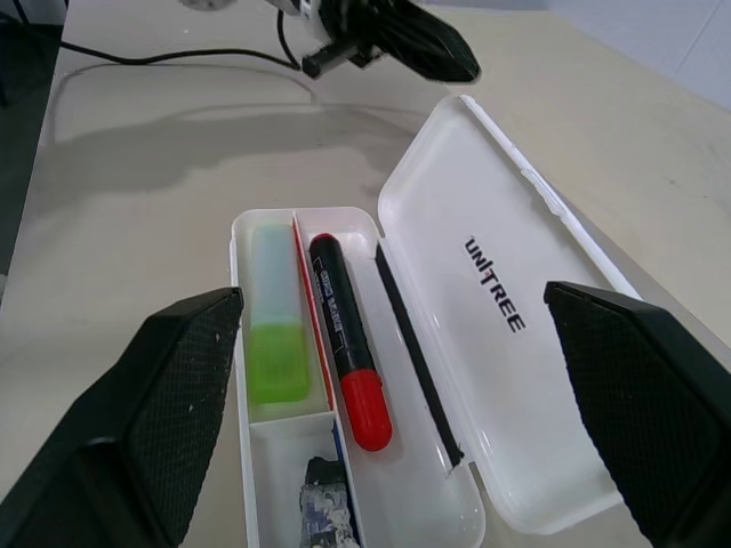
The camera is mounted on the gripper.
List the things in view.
Open case, marker, green and whitish block, gripper fingers, cable, table

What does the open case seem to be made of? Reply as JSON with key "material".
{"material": "plastic"}

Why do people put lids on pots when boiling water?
A lid traps heat, so the water boils faster.

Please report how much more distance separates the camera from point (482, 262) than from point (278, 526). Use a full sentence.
The depth of point (482, 262) exceeds that of point (278, 526) by 4.3 cm.

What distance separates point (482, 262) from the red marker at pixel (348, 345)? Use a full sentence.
Between point (482, 262) and the red marker at pixel (348, 345), the distance is 7.6 cm.

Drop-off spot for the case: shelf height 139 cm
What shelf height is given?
The given shelf height is 139 cm.

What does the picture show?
Two black gripper fingers reach toward an open white case on a pale table, with a marker and other small items inside.

